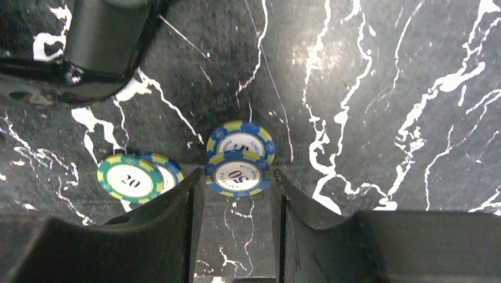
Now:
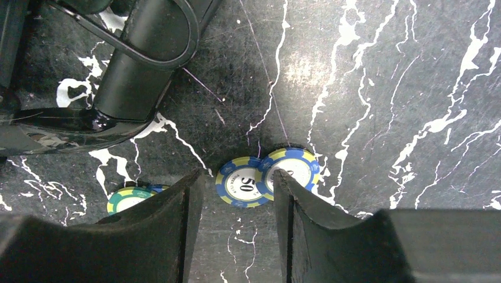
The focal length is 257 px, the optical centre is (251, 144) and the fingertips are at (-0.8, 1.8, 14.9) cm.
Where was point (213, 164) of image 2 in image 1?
[203, 129]
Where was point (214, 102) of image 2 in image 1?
[198, 58]
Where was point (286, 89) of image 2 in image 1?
[276, 42]
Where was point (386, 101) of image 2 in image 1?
[389, 53]
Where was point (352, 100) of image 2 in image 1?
[350, 53]
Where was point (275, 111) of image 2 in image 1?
[265, 67]
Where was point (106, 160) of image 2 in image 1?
[92, 125]
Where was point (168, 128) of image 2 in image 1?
[153, 89]
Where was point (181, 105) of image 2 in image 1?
[163, 62]
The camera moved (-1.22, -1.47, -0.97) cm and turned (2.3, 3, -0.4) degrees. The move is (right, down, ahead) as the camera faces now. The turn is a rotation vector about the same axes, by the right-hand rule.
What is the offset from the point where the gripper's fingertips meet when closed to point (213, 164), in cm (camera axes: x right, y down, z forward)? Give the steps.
Same point in image 1: (203, 129)
Lens distortion: small
Corrected for the turn = (203, 129) rotated by (-2.3, -3, 0.4) degrees = (189, 139)
Disparity in y = 139 - 164 = -25 px
Pixels from centre = 139 - 144 = -5 px
Depth = (focal length * move down - pixels from centre * move ahead) / disparity = (257 * (-1.47) - (-5) * (-0.97)) / (-25) = (-377.79 - 4.85) / (-25) = -382.64 / (-25) = 15.3 cm
Right of the camera = (x - centre x) * depth / focal length = (213 - 251) * 15.3 / 257 = -2.3 cm
Down from the camera = (y - centre y) * depth / focal length = (164 - 144) * 15.3 / 257 = 1.2 cm
From the fingertips = (right, down, depth) - fingertips = (-2.3, 1.2, 15.3) - (-0.8, 1.8, 14.9) = (-1.5, -0.6, 0.4) cm
If I closed now, would that point be between the fingertips? maybe
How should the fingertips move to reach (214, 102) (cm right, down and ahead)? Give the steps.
Same point in image 1: (198, 58)
Lens distortion: small
Corrected for the turn = (198, 58) rotated by (-2.3, -3, 0.4) degrees = (185, 68)
Disparity in y = 68 - 102 = -34 px
Pixels from centre = 68 - 144 = -76 px
Depth = (focal length * move down - pixels from centre * move ahead) / disparity = (257 * (-1.47) - (-76) * (-0.97)) / (-34) = (-377.79 - 73.72) / (-34) = -451.51 / (-34) = 13.3 cm
Right of the camera = (x - centre x) * depth / focal length = (214 - 251) * 13.3 / 257 = -1.9 cm
Down from the camera = (y - centre y) * depth / focal length = (102 - 144) * 13.3 / 257 = -2.2 cm
From the fingertips = (right, down, depth) - fingertips = (-1.9, -2.2, 13.3) - (-0.8, 1.8, 14.9) = (-1.1, -4.0, -1.6) cm
If I closed now, would that point be between the fingertips? no
